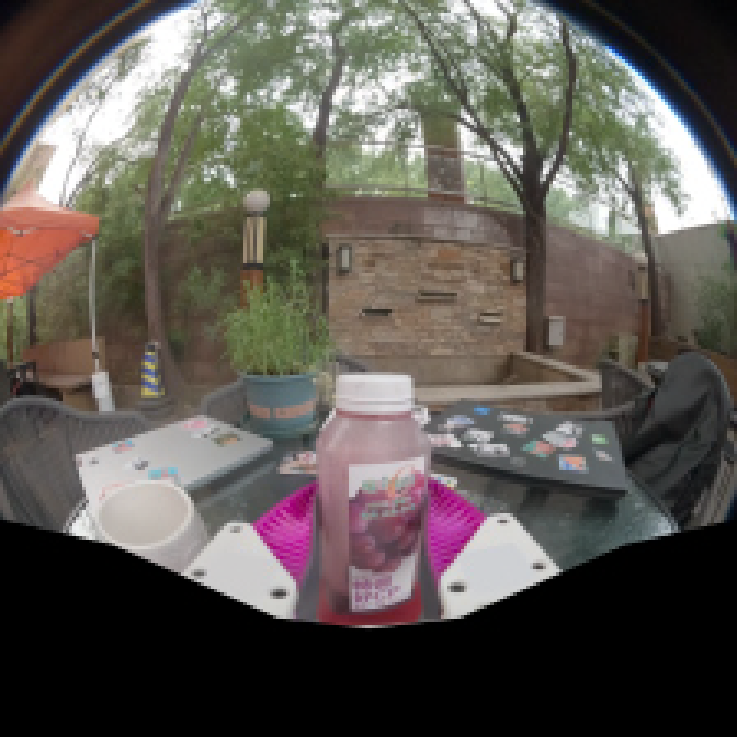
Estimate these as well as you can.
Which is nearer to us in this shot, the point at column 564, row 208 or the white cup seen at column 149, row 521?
The white cup seen at column 149, row 521.
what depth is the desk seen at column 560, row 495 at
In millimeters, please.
279 mm.
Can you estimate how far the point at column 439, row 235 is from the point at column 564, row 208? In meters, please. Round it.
2.35 m.
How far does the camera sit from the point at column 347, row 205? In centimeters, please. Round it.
304 cm.
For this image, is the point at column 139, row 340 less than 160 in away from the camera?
Yes.
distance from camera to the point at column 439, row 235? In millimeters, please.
3244 mm.
